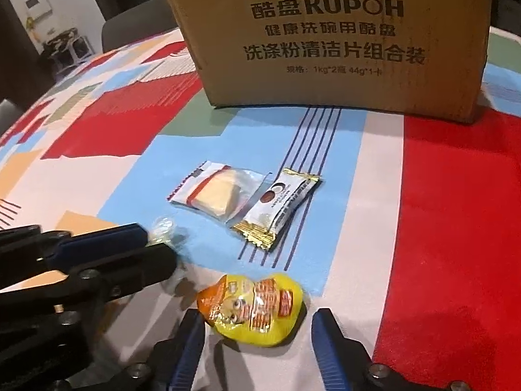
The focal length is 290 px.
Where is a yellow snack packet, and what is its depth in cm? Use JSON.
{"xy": [252, 310], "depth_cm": 12.1}
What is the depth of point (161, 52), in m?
0.47
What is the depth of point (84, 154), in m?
0.29
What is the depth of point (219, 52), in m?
0.20
